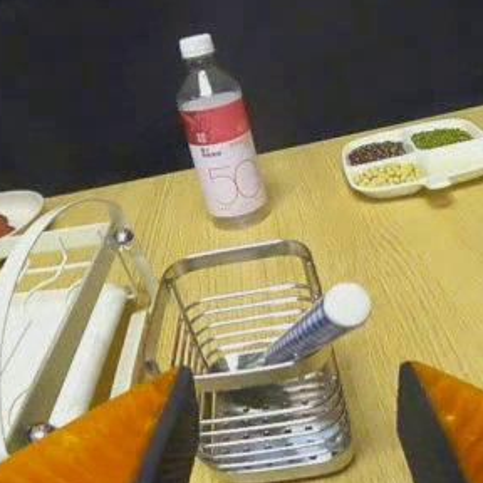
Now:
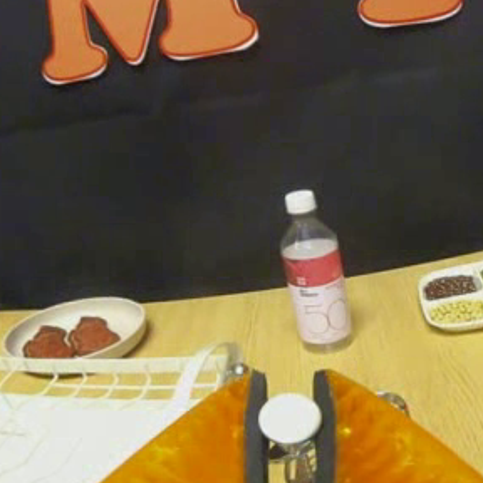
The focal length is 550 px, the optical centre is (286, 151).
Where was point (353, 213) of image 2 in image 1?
[267, 80]
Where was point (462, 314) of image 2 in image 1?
[390, 178]
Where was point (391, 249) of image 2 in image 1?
[312, 120]
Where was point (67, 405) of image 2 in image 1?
out of view
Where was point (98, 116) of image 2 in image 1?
out of view
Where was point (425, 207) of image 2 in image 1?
[346, 80]
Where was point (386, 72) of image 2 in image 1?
out of view
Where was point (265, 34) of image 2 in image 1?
out of view
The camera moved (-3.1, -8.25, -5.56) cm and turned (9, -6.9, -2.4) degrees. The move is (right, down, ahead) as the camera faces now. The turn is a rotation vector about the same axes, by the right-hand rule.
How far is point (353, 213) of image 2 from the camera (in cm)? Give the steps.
Same point in image 1: (267, 80)
Lens distortion: too large to triangulate
Depth ≈ 78.1 cm
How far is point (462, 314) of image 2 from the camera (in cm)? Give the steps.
Same point in image 1: (390, 178)
Lens distortion: too large to triangulate
Depth ≈ 52.1 cm
